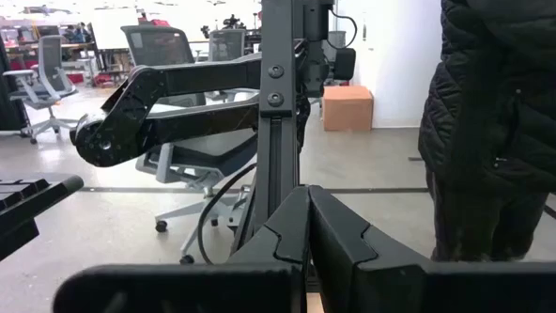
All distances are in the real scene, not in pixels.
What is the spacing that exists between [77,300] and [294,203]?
59 mm

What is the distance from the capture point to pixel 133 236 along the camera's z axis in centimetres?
155.0

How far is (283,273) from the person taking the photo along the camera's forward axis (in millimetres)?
36

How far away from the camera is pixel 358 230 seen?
71 mm

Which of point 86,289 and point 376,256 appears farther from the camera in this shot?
point 376,256

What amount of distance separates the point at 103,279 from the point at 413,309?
37mm

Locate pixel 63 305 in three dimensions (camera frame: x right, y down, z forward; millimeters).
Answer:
(-25, 17, 35)

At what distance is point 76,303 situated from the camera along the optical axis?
3.5 centimetres

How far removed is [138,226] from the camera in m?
1.621

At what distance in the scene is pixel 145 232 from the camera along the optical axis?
1569 millimetres

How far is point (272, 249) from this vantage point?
0.208 feet

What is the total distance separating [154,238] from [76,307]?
1639mm

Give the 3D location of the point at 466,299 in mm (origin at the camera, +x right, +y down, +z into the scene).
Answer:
(22, 16, 34)

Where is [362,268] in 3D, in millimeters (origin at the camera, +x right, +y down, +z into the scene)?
(16, 21, 56)

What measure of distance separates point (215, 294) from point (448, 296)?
2.6 cm

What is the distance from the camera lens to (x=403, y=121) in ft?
10.472

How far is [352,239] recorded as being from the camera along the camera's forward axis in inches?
2.63

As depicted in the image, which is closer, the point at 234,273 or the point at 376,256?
the point at 234,273

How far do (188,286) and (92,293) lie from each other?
0.036 feet
